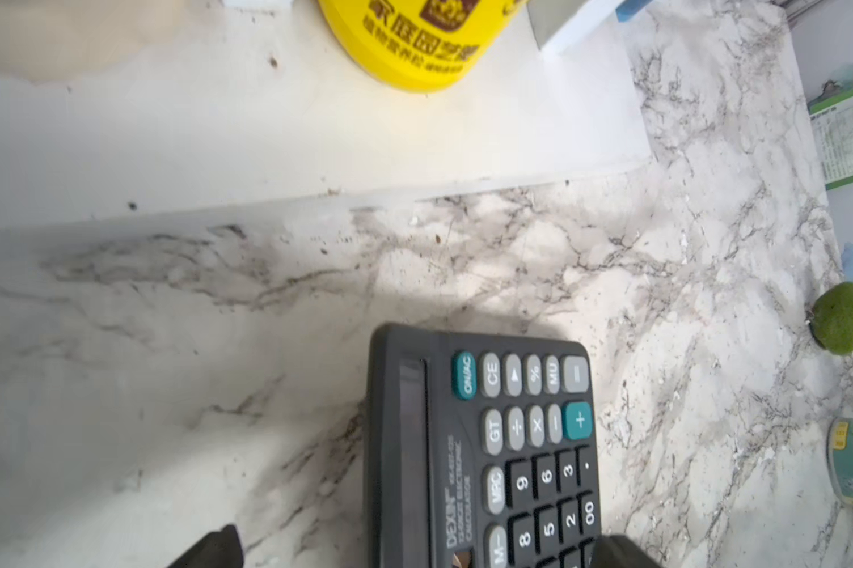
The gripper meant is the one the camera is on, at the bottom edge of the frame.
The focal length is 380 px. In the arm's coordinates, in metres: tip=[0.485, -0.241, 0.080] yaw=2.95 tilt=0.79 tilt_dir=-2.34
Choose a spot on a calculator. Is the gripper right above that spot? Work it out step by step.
Calculator: pixel (482, 509)
Where the gripper would land: (339, 501)
Gap right in the image ≈ 0.044 m
Gap up in the image ≈ -0.002 m
Image right, in the arm's axes = (cos(yaw), sin(yaw)) = (cos(2.95), sin(2.95)) = (-0.982, 0.190)
Image up, in the arm's axes = (-sin(yaw), cos(yaw)) = (-0.190, -0.982)
Move = gap right × image right + gap up × image up = 0.044 × (-0.982, 0.190) + (-0.002) × (-0.190, -0.982) = (-0.043, 0.010) m
Target = tip + move = (0.485, -0.241) + (-0.043, 0.010) = (0.442, -0.231) m
Length of the move = √((-0.043)² + 0.010²) = 0.044 m
Lined up (within 0.02 m)? 0.044 ≥ 0.02, so no
